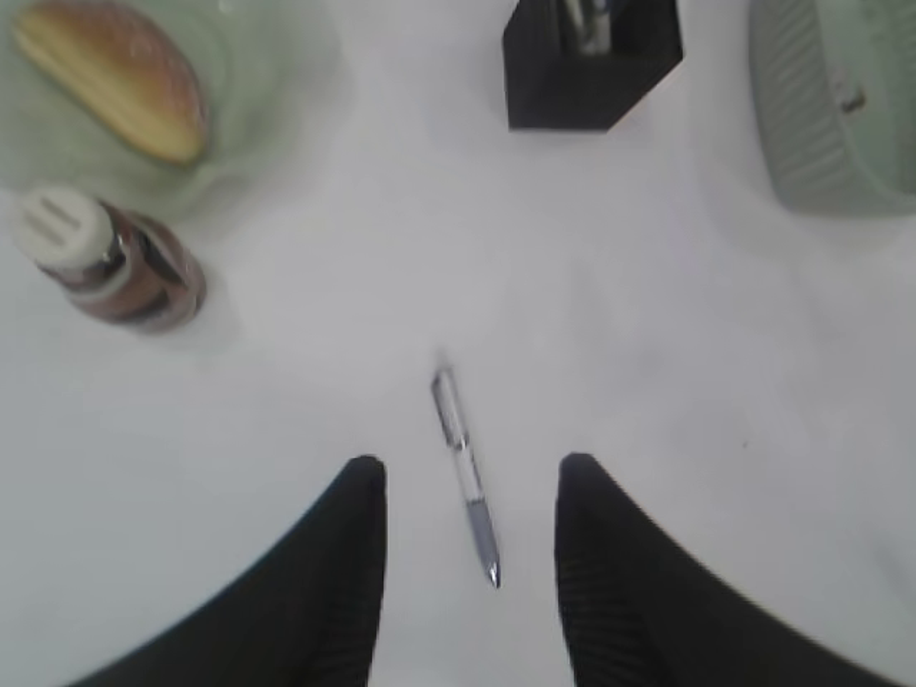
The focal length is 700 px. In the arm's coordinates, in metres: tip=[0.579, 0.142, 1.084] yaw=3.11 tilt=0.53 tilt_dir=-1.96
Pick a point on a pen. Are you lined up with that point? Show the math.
Pen: at (455, 431)
Spot straight below the gripper: (358, 435)
Error right in the picture ≈ 0.058 m
Error up in the picture ≈ 0.003 m
Picture right, in the arm's axes = (cos(yaw), sin(yaw)) = (cos(3.11), sin(3.11)) = (-1.000, 0.032)
Picture up, in the arm's axes = (-sin(yaw), cos(yaw)) = (-0.032, -1.000)
Move = error right × picture right + error up × picture up = 0.058 × (-1.000, 0.032) + 0.003 × (-0.032, -1.000) = (-0.058, -0.001) m
Goal = tip + move = (0.579, 0.142) + (-0.058, -0.001) = (0.521, 0.141) m
Length of the move = √((-0.058)² + (-0.001)²) = 0.058 m
Lined up (within 0.02 m)? 0.058 ≥ 0.02, so no
